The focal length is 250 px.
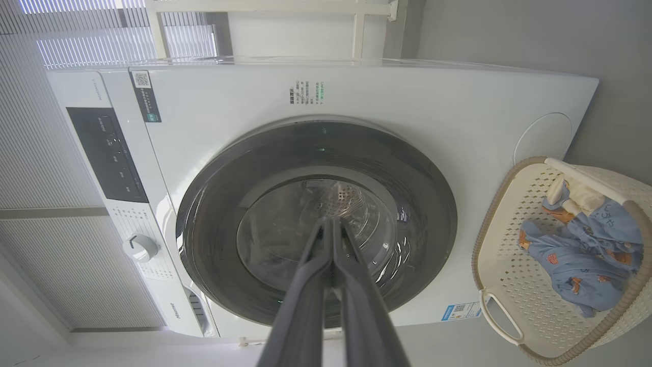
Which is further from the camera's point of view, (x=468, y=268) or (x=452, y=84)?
(x=468, y=268)

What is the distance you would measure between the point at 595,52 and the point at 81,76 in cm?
72.0

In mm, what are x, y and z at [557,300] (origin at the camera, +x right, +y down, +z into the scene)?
(399, 203, 411)

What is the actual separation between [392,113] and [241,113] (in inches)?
7.90

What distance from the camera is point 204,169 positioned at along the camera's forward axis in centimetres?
31.0

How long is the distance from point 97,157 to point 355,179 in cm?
36.8

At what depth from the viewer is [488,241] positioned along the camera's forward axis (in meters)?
0.453

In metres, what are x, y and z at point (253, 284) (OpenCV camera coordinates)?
(-0.134, 0.191, 0.469)

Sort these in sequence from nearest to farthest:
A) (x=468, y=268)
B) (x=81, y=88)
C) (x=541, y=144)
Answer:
(x=81, y=88)
(x=541, y=144)
(x=468, y=268)

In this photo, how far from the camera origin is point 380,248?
485mm

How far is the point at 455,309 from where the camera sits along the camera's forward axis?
1.866 feet

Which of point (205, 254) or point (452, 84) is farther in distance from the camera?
point (205, 254)

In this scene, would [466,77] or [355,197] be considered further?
[355,197]

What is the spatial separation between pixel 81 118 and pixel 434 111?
18.45 inches

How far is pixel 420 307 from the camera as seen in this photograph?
55.4 centimetres

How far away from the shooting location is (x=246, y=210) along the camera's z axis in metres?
0.382

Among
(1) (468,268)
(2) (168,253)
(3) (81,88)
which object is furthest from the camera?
(1) (468,268)

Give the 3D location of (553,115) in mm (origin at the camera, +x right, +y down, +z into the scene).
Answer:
(340, -99, 359)

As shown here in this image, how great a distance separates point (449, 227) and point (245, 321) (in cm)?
46.0

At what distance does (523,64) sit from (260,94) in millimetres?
535

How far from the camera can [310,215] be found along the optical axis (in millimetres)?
468

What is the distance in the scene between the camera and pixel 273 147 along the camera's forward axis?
0.975 feet

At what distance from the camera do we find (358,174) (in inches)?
13.89
